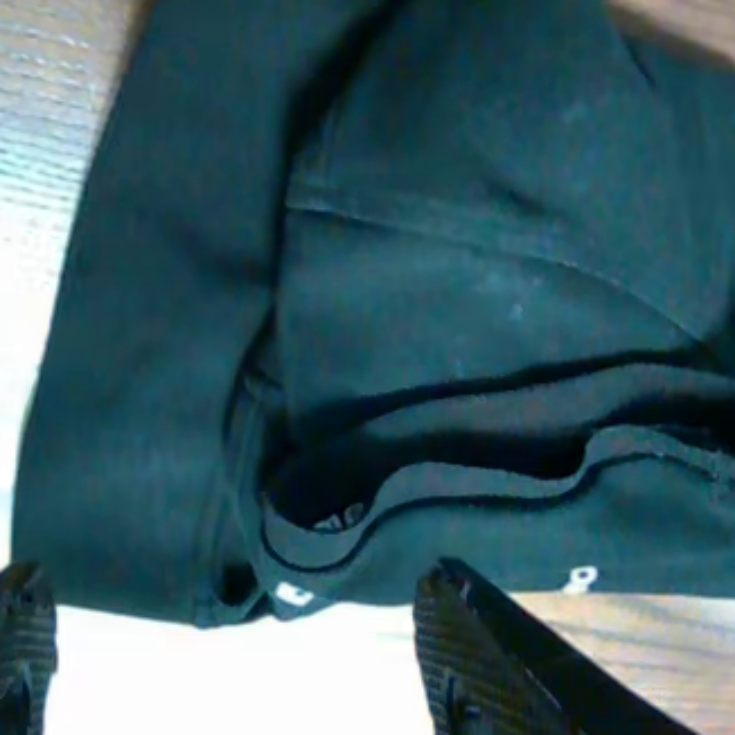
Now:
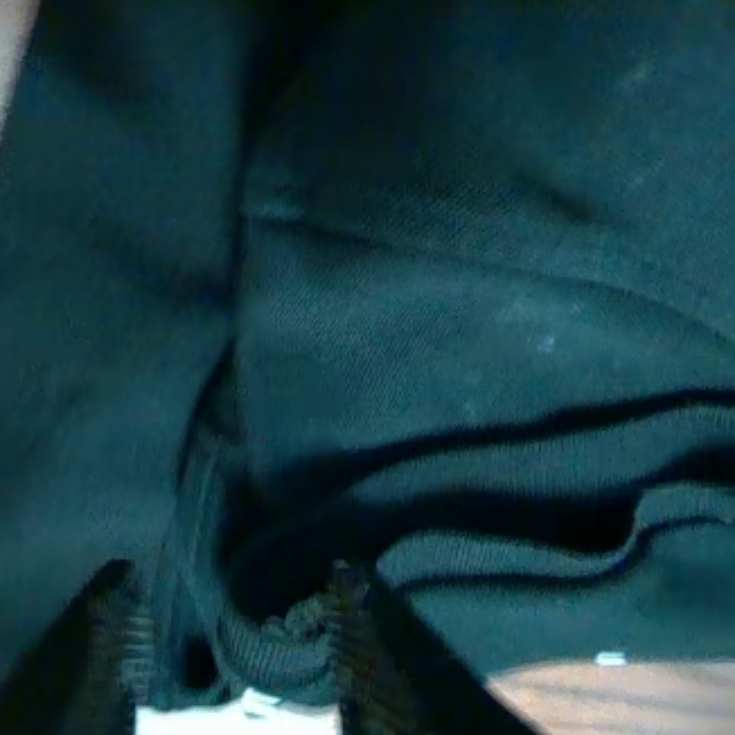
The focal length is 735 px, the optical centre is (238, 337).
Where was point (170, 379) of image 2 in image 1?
[221, 342]
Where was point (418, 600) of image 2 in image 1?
[416, 514]
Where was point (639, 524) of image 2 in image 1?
[589, 457]
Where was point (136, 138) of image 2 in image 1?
[202, 153]
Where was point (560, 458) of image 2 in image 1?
[527, 404]
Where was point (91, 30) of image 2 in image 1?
[171, 70]
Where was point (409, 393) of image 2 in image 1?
[411, 352]
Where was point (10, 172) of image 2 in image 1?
[102, 178]
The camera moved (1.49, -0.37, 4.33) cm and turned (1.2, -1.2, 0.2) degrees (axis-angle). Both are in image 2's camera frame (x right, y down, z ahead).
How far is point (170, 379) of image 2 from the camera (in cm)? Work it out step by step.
Same point in image 1: (221, 342)
Lens distortion: small
Without the rotation = (221, 342) rotated by (-1.2, 1.2, -0.2) degrees = (236, 357)
Shift in x = 236 − 170 = 66 px
Pixels from centre = 236 − 238 = -2 px
Depth = (focal length × move right − pixels from centre × move ahead) / shift = (735 × 1.49 − (-2) × 4.33) / 66 = (1095.15 − (-8.66)) / 66 = 1103.81 / 66 = 16.7 cm
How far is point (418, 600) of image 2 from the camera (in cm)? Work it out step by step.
Same point in image 1: (416, 514)
Lens distortion: small
Without the rotation = (416, 514) rotated by (-1.2, 1.2, -0.2) degrees = (434, 531)
Shift in y = 531 − 600 = -69 px
Pixels from centre = 531 − 337 = 194 px
Depth = (focal length × move down − pixels from centre × move ahead) / shift = (735 × (-0.37) − 194 × 4.33) / (-69) = (-271.95 − 840.02) / (-69) = -1111.97 / (-69) = 16.1 cm
